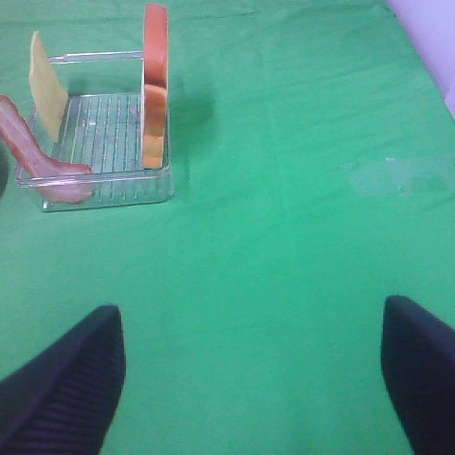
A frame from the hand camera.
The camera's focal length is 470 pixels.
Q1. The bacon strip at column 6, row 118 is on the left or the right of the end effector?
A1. left

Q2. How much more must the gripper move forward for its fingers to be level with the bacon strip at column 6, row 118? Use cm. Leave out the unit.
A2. 30.5

